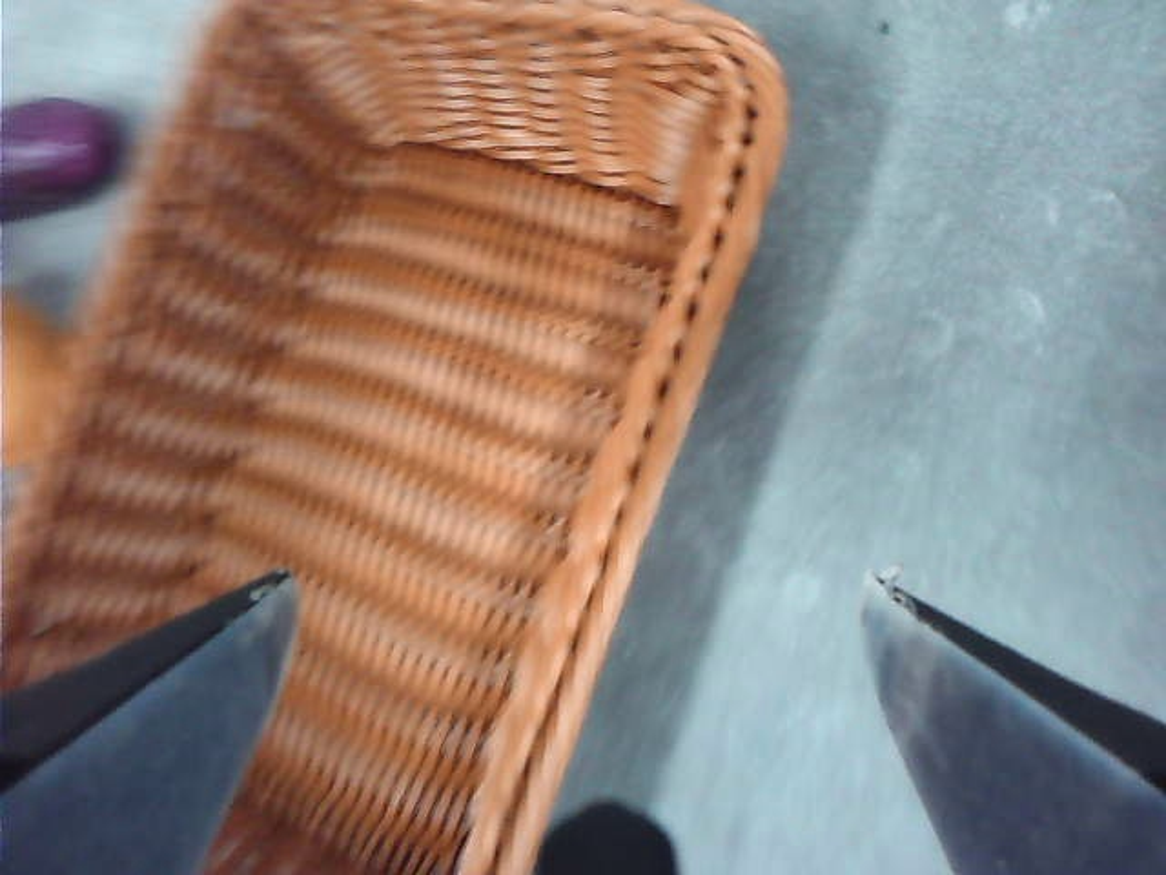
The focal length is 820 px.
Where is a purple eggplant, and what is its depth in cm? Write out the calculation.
Location: (59, 144)
Edge pixels: (61, 99), (61, 205)
Apparent span = 205 - 99 = 106 px
Real span ≈ 4.2 cm
Depth = focal length * real span / apparent span = 820 * 4.2 / 106 = 32.5 cm
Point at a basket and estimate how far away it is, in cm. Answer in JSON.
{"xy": [419, 283], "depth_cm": 29.2}
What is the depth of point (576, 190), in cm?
28.0
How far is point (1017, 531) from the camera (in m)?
0.228
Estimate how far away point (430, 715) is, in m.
0.268
